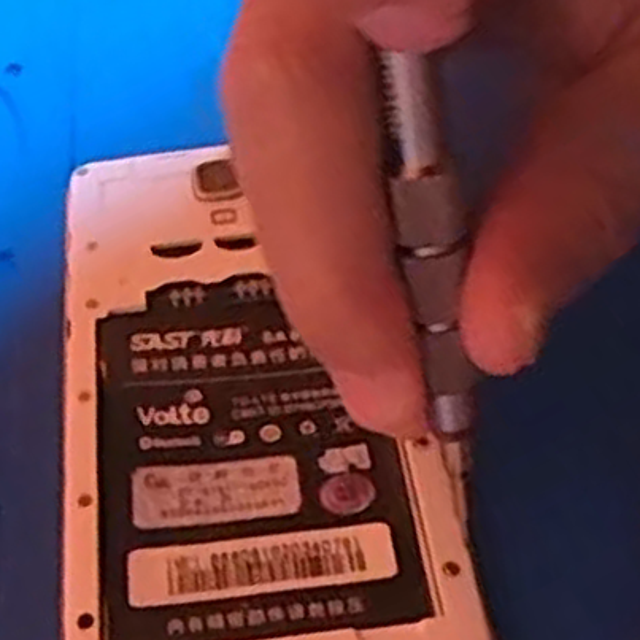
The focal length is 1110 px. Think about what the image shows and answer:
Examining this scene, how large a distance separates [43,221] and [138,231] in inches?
1.09

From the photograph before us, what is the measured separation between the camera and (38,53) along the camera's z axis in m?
0.30

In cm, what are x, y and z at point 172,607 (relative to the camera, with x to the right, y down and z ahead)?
(-2.5, 4.9, 18.7)

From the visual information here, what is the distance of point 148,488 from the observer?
7.91 inches

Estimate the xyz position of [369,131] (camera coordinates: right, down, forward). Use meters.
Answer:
(0.006, -0.024, 0.139)

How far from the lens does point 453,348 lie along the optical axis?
15.5 centimetres

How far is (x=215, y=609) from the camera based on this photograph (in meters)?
0.19

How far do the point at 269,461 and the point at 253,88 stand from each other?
0.09 metres

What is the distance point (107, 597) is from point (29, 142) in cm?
12.9

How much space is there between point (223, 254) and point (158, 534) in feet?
0.21

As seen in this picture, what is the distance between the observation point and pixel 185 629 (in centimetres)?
18.5

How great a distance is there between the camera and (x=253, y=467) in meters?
0.20

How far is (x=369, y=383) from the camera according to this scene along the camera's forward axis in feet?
0.50

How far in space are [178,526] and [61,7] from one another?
6.87 inches

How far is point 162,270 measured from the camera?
230mm

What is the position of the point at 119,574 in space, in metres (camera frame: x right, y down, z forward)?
(-0.035, 0.044, 0.190)

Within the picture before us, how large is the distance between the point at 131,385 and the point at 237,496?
3.2cm

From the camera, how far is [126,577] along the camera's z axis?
0.19 metres
